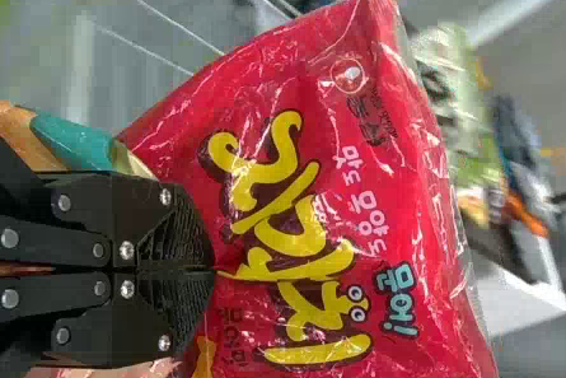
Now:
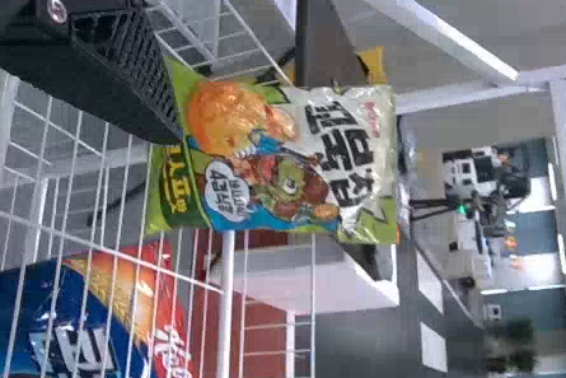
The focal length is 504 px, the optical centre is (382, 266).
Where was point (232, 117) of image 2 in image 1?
hidden
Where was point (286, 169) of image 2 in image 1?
hidden
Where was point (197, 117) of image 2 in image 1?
hidden
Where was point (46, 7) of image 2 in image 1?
on the gripper
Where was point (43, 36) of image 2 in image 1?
on the gripper
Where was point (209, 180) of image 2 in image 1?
hidden
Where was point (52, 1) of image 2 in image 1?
on the gripper
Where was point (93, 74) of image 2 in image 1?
on the gripper
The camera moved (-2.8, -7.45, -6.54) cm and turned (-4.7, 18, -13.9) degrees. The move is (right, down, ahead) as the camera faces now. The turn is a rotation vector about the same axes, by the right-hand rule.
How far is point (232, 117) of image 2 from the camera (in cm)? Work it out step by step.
Same point in image 1: hidden, so can't triangulate
Depth by eye ≈ 42.5 cm
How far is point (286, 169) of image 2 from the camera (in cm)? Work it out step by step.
Same point in image 1: hidden, so can't triangulate
Depth by eye ≈ 43.6 cm
